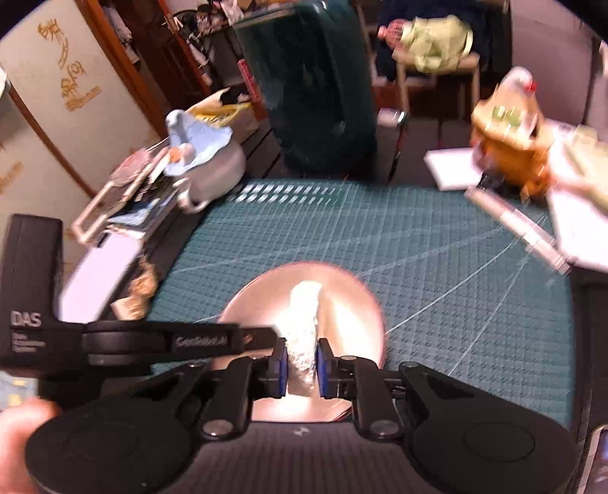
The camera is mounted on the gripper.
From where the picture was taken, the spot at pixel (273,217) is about 0.333 metres away.
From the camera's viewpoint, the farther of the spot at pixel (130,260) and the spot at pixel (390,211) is the spot at pixel (130,260).
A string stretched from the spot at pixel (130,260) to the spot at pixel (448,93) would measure 1.796 metres.
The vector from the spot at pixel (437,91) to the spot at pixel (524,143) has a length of 1.618 metres.
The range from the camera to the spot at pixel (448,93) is 1.251 metres.
